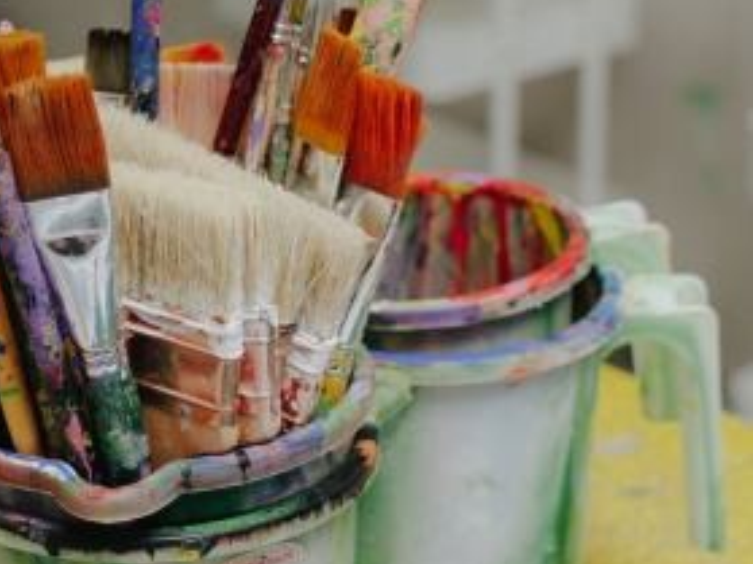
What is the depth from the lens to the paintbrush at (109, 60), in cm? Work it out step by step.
Edge pixels: (112, 26), (112, 100)
Real span parallel to the image plane ≈ 2.7 cm
Span in the image = 100 - 26 = 74 px
Focal length ≈ 2330 px
Distance = focal length · real span / span in the image = 2330 · 2.7 / 74 = 85.0 cm
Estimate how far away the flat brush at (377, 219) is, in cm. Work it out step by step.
Edge pixels: (397, 78), (316, 416)
Real span parallel to the image plane ≈ 11.3 cm
Span in the image = √((397 - 316)² + (416 - 78)²) = 348 px
Distance = focal length · real span / span in the image = 2330 · 11.3 / 348 = 75.7 cm
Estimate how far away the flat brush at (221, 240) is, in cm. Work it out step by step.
Edge pixels: (107, 148), (365, 259)
Real span parallel to the image plane ≈ 8.8 cm
Span in the image = √((365 - 107)² + (259 - 148)²) = 281 px
Distance = focal length · real span / span in the image = 2330 · 8.8 / 281 = 73.0 cm
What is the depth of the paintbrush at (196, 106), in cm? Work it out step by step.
Edge pixels: (205, 59), (206, 148)
Real span parallel to the image plane ≈ 3.4 cm
Span in the image = √((206 - 205)² + (148 - 59)²) = 89 px
Distance = focal length · real span / span in the image = 2330 · 3.4 / 89 = 89.0 cm
